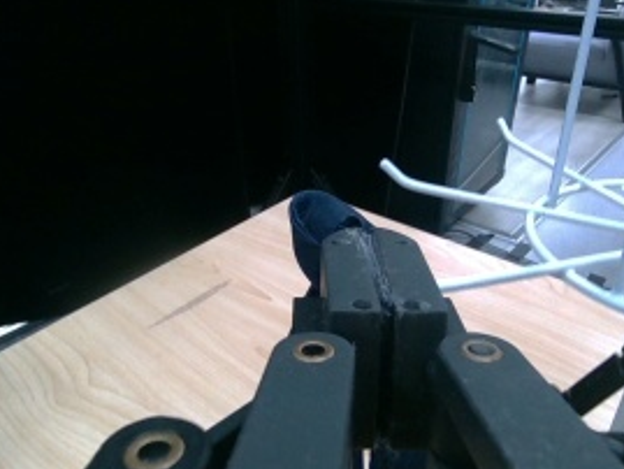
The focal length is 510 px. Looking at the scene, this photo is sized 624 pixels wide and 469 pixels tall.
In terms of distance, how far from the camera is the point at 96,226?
1.180 m

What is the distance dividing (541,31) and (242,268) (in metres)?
0.842

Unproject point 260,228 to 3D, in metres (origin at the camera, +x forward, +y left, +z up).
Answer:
(0.576, 0.057, 0.006)

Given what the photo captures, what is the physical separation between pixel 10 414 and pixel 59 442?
0.051 metres

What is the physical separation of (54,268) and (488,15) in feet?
3.550

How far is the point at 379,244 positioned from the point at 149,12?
1164 millimetres

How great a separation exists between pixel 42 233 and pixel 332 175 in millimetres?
831

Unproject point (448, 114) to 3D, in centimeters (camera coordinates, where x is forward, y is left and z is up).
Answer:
(142.4, -38.8, 33.8)

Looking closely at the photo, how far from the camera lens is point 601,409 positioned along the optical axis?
344mm

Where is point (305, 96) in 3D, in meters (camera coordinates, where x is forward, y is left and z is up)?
(1.449, 0.019, 0.393)

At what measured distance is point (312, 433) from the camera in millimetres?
56

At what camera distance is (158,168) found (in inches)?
49.73

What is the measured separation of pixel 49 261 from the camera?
1116 millimetres

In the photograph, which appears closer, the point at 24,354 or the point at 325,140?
the point at 24,354

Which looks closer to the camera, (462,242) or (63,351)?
(63,351)

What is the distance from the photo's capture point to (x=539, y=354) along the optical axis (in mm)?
393

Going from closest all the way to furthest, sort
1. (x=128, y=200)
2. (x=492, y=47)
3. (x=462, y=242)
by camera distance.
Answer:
(x=128, y=200) → (x=492, y=47) → (x=462, y=242)

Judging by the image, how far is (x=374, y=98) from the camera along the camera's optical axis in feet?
4.529

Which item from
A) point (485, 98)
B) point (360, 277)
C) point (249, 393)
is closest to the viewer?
point (360, 277)

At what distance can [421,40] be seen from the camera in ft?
4.259

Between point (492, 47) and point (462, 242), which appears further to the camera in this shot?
point (462, 242)

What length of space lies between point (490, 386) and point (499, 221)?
6.535 feet

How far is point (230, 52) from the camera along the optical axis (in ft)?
4.306
